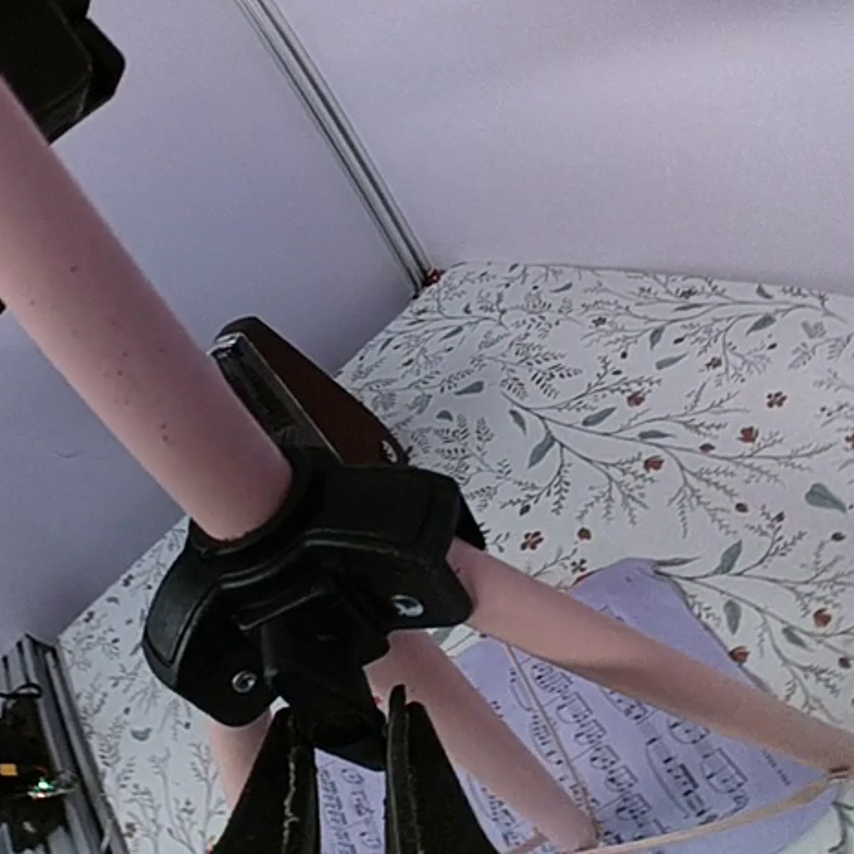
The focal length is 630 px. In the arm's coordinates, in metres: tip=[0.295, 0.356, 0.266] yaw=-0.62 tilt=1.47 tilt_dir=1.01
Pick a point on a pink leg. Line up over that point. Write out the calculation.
Pink leg: at (526, 614)
Where the gripper would land: (351, 730)
Gap right in the image ≈ 0.032 m
Gap up in the image ≈ 0.014 m
Image right, in the arm's axes = (cos(yaw), sin(yaw)) = (cos(-0.62), sin(-0.62)) = (0.814, -0.581)
Image up, in the arm's axes = (-sin(yaw), cos(yaw)) = (0.581, 0.814)
Move = gap right × image right + gap up × image up = 0.032 × (0.814, -0.581) + 0.014 × (0.581, 0.814) = (0.034, -0.007) m
Target = tip + move = (0.295, 0.356) + (0.034, -0.007) = (0.329, 0.349) m
Distance to move = √(0.034² + (-0.007)²) = 0.035 m
Lined up before the move (within 0.02 m)? 0.035 ≥ 0.02, so no
